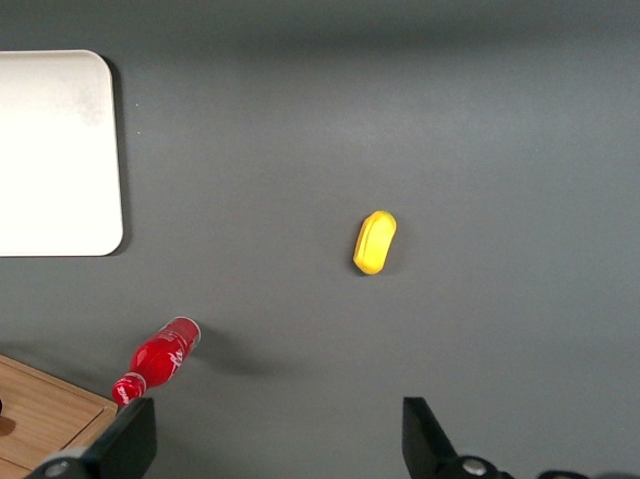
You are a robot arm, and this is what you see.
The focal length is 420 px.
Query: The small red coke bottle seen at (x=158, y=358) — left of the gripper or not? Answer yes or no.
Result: Yes.
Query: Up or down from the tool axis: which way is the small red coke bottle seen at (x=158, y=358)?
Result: down
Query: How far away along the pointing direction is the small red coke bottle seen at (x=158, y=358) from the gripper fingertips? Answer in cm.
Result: 31.7
